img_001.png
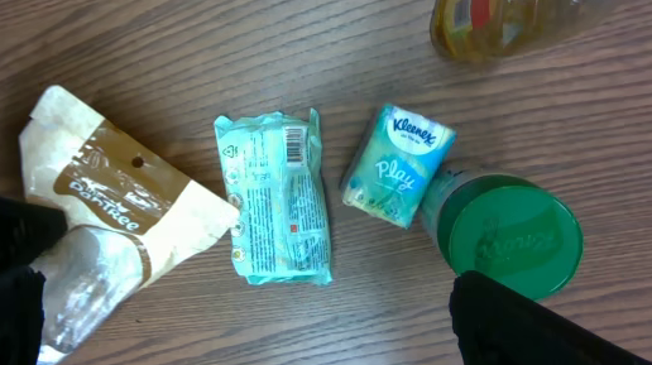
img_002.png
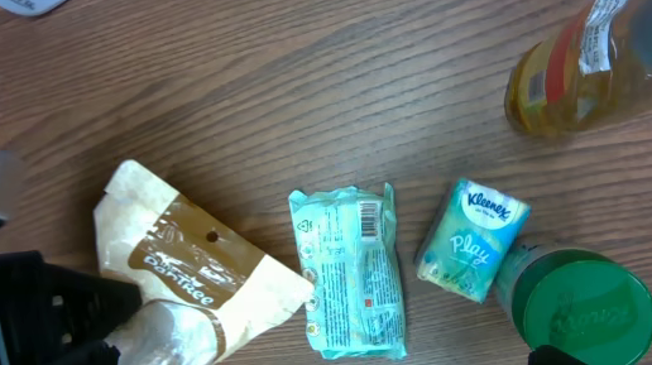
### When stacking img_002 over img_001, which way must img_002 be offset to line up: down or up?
up

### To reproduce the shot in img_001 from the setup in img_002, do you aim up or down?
down

